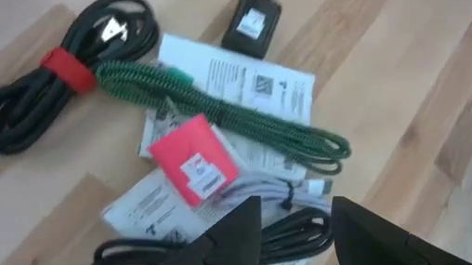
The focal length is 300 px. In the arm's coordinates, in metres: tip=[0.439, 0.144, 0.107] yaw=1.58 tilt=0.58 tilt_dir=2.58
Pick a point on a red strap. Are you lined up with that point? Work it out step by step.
Red strap: pixel (55, 71)
Going straight down, the gripper lands at: (229, 199)
Gap right in the image ≈ -0.106 m
Gap up in the image ≈ 0.071 m
Image right, in the arm's axes = (cos(yaw), sin(yaw)) = (cos(1.58), sin(1.58)) = (-0.009, 1.000)
Image up, in the arm's axes = (-sin(yaw), cos(yaw)) = (-1.000, -0.009)
Move = gap right × image right + gap up × image up = -0.106 × (-0.009, 1.000) + 0.071 × (-1.000, -0.009) = (-0.070, -0.107) m
Goal = tip + move = (0.439, 0.144) + (-0.070, -0.107) = (0.369, 0.037) m
Distance to move = √((-0.070)² + (-0.107)²) = 0.128 m
Lined up (within 0.02 m)? 0.128 ≥ 0.02, so no
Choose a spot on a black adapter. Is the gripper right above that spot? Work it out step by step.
Black adapter: pixel (251, 22)
Going straight down, the gripper lands at: (229, 199)
Gap right in the image ≈ 0.006 m
Gap up in the image ≈ 0.119 m
Image right, in the arm's axes = (cos(yaw), sin(yaw)) = (cos(1.58), sin(1.58)) = (-0.009, 1.000)
Image up, in the arm's axes = (-sin(yaw), cos(yaw)) = (-1.000, -0.009)
Move = gap right × image right + gap up × image up = 0.006 × (-0.009, 1.000) + 0.119 × (-1.000, -0.009) = (-0.119, 0.005) m
Goal = tip + move = (0.439, 0.144) + (-0.119, 0.005) = (0.320, 0.149) m
Distance to move = √((-0.119)² + 0.005²) = 0.119 m
Lined up (within 0.02 m)? 0.119 ≥ 0.02, so no
